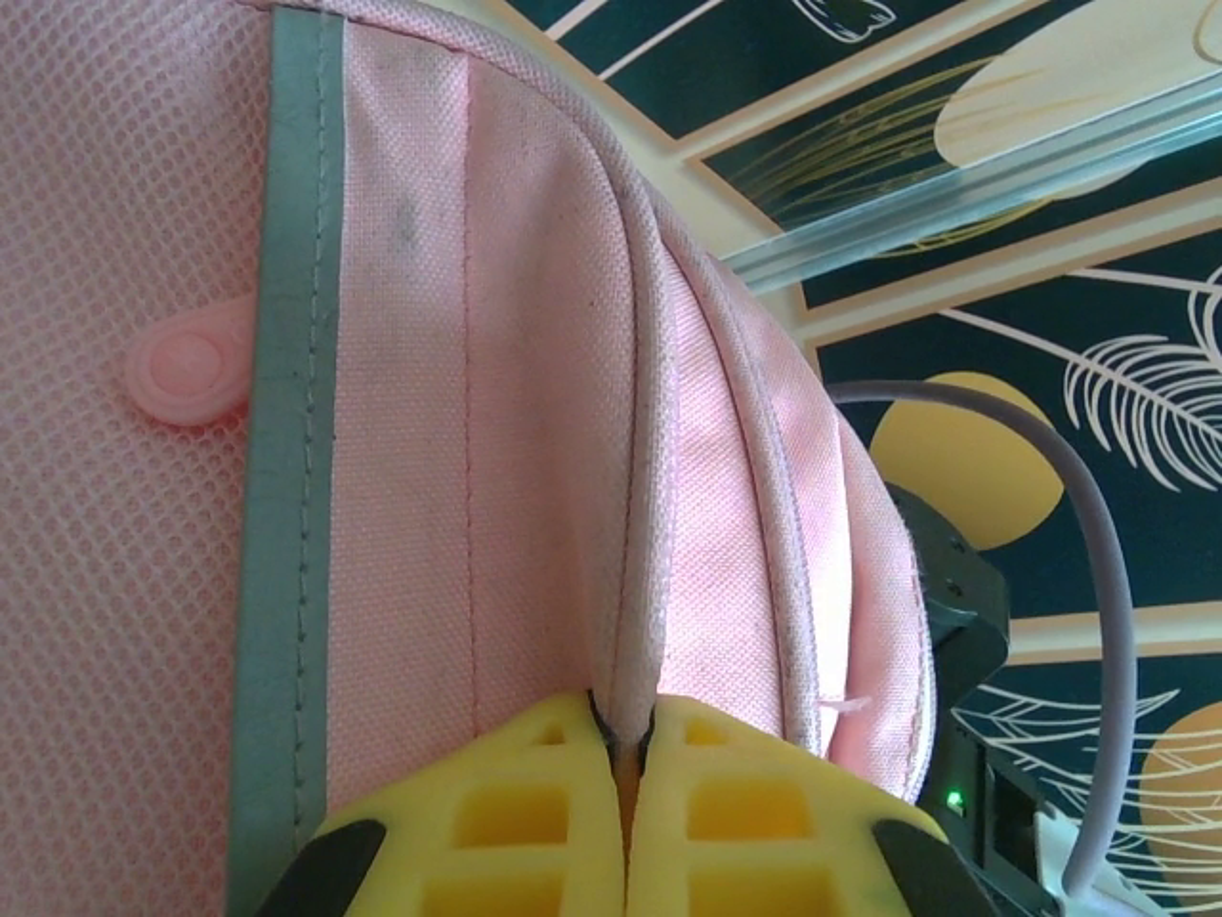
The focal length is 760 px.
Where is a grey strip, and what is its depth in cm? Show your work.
Pixel: (296, 476)
Endpoints: (247, 461), (330, 465)
Apparent size = sqrt((330 - 247)^2 + (465 - 461)^2) = 83 px
Physical size: about 1.0 cm
Depth = focal length * physical size / apparent size = 760 * 1.0 / 83 = 9.2 cm
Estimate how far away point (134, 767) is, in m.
0.09
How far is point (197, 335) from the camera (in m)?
0.10
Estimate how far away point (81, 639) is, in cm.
9.0
